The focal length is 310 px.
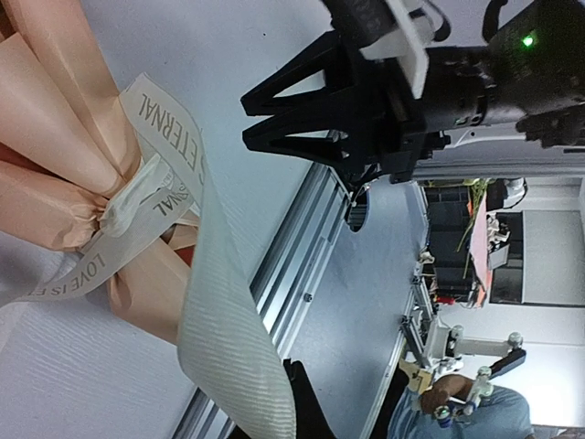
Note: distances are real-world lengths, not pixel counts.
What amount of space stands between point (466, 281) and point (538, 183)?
4522 mm

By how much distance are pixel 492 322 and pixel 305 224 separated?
4541mm

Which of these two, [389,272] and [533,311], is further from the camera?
[533,311]

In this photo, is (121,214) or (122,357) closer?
(121,214)

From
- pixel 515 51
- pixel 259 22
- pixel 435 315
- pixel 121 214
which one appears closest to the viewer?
pixel 515 51

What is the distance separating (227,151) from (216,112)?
41 millimetres

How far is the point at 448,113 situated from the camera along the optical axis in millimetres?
163

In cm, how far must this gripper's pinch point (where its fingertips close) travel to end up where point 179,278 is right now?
12.6

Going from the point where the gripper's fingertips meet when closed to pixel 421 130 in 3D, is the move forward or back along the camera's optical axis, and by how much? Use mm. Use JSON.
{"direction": "forward", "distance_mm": 47}

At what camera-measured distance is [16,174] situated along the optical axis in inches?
4.53

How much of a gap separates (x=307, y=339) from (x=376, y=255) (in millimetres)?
238

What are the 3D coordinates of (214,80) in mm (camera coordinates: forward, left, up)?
(290, 71, 134)

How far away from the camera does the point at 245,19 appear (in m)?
0.318

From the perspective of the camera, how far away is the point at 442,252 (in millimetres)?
994

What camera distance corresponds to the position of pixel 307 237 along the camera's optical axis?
394 mm

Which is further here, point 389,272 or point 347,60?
point 389,272

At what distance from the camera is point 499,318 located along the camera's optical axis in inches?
138.27

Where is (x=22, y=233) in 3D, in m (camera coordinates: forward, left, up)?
(0.132, 0.147, -0.011)

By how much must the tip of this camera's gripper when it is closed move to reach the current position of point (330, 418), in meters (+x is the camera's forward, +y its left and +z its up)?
(0.355, -0.078, -0.296)

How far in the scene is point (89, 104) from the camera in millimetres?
135

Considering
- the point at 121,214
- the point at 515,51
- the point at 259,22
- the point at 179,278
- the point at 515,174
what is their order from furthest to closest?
the point at 515,174 → the point at 259,22 → the point at 179,278 → the point at 121,214 → the point at 515,51

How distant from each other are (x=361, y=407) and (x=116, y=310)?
57.2 cm

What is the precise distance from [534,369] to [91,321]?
171.56 inches

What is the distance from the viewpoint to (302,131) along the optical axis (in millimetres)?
170

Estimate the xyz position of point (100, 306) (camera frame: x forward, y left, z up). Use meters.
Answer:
(0.204, 0.142, -0.072)

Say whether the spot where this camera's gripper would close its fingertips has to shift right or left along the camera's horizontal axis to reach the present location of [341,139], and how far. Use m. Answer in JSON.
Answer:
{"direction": "right", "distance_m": 0.035}

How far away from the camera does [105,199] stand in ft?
0.533
